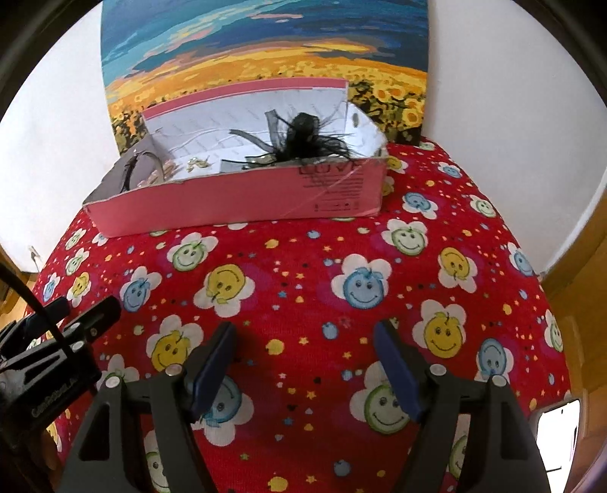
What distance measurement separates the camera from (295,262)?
15.1 centimetres

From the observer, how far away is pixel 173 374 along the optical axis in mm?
66

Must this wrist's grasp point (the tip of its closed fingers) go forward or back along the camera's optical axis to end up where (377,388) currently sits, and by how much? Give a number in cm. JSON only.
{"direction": "back", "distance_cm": 2.9}

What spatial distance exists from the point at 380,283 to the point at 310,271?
0.045 meters

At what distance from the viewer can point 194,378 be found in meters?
0.068

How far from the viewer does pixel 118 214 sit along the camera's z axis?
0.503 feet

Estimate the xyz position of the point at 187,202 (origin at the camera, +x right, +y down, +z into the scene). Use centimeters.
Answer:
(-8.7, -4.5, 15.4)

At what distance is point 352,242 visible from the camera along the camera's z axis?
0.160 metres

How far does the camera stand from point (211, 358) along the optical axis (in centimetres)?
8.2

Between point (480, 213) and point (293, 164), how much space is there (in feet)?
0.623

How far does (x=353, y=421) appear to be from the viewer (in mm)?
90

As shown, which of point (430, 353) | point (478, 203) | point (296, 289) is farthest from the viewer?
point (478, 203)

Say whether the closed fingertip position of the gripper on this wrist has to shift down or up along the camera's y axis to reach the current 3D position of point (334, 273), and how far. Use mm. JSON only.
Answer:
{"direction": "up", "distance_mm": 30}

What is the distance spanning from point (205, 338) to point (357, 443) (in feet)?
0.321

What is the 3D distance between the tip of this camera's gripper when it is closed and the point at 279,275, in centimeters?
3.7

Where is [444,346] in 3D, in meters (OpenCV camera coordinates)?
(0.080, 0.048, 0.110)

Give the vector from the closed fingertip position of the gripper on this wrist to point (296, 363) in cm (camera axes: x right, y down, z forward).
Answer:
(-0.5, 1.5, -1.8)

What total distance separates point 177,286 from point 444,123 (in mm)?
434

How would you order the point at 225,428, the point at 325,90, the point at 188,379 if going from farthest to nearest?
the point at 325,90
the point at 225,428
the point at 188,379

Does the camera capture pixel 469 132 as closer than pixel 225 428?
No

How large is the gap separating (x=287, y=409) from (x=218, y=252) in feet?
0.373

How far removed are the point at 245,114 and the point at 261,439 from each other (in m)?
0.317

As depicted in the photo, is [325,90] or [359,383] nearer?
[359,383]

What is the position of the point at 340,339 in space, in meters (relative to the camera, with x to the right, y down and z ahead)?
(0.019, 0.041, 0.119)

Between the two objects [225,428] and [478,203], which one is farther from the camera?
[478,203]

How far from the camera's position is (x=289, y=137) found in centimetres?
13.6

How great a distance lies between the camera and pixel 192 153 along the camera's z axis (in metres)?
0.276
